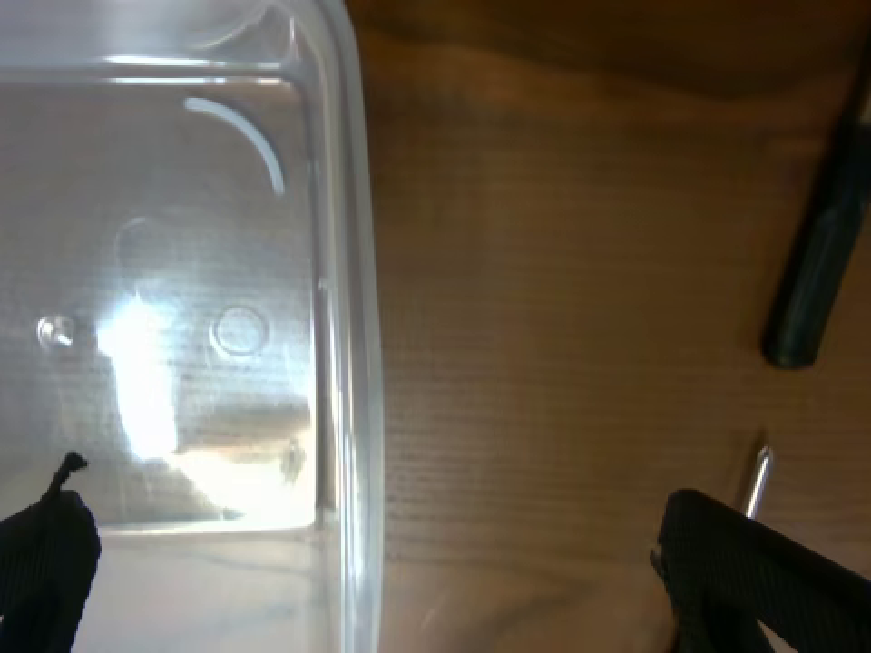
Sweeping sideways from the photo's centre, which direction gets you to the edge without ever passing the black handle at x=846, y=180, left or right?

left

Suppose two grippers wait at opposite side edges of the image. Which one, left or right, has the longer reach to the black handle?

left

